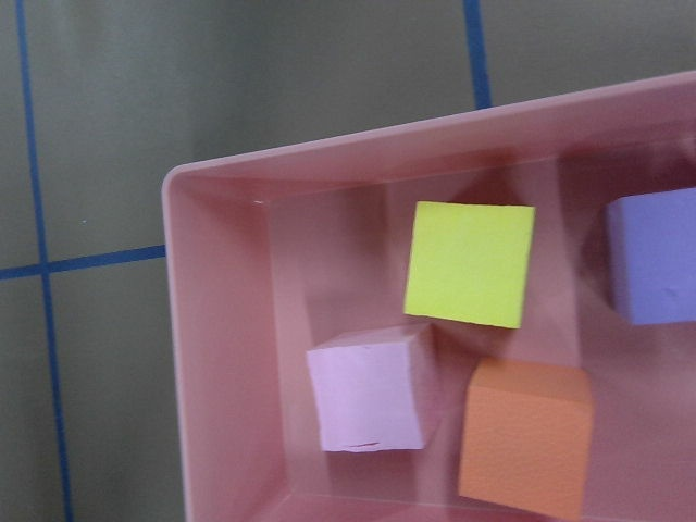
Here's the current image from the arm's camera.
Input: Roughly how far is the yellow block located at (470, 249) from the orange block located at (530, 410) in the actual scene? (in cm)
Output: about 8.7 centimeters
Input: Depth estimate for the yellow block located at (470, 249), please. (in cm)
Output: about 26.3 centimeters
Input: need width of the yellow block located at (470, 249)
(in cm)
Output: about 6.0 centimeters
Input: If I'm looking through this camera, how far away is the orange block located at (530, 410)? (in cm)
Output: about 25.4 centimeters
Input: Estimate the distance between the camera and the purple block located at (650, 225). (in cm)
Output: about 23.4 centimeters
